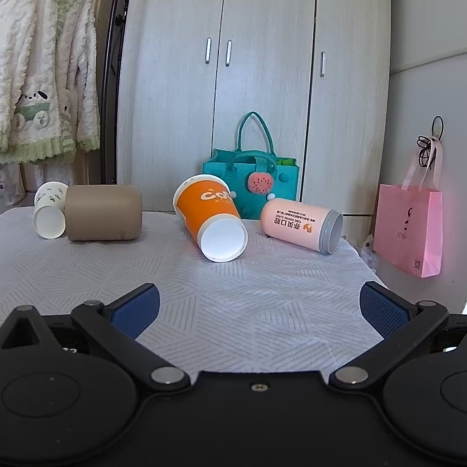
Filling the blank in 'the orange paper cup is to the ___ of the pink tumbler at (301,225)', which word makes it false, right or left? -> Right
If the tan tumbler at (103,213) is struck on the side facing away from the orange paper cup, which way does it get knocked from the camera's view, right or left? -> Right
